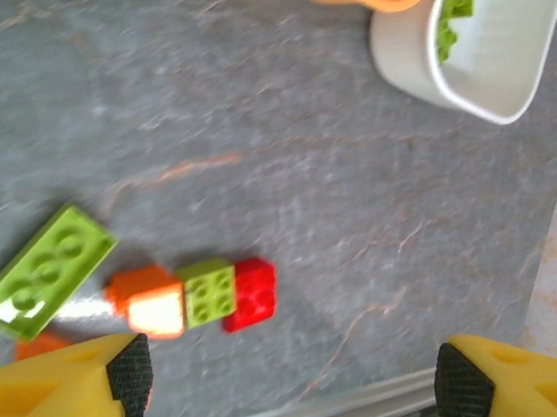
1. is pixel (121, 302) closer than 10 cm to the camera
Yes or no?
no
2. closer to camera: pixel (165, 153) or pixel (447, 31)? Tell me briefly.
Closer: pixel (165, 153)
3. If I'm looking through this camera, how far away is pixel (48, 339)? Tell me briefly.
24 cm.
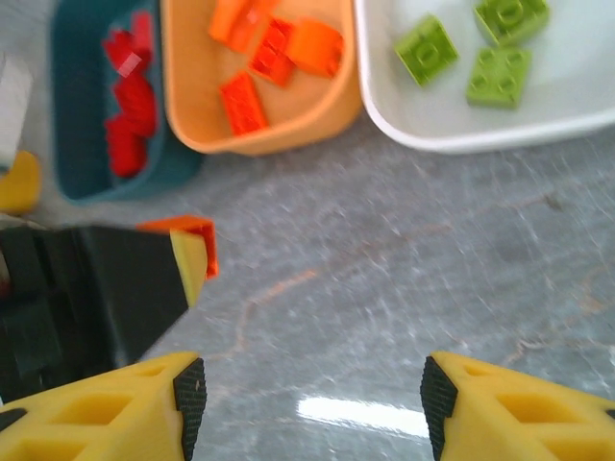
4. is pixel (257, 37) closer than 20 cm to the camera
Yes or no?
no
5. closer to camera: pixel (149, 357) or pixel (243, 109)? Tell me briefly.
Closer: pixel (243, 109)
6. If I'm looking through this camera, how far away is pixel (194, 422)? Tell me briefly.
9 cm.
